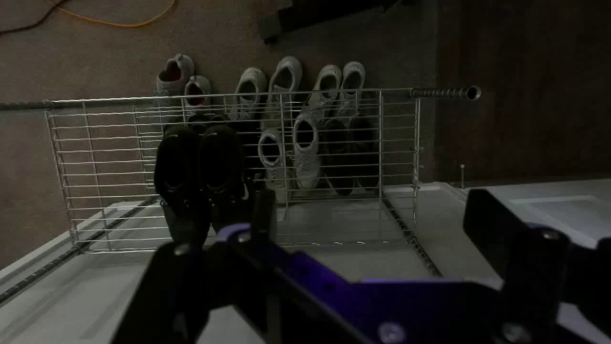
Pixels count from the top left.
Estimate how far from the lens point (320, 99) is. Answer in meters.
1.27
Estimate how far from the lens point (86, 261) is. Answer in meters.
0.92
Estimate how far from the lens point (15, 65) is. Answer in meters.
1.31
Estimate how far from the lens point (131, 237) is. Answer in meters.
1.04
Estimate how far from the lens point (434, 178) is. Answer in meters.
1.40
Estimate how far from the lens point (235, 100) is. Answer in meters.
1.27
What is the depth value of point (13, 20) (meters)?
1.27
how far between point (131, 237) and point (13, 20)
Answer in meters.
0.95
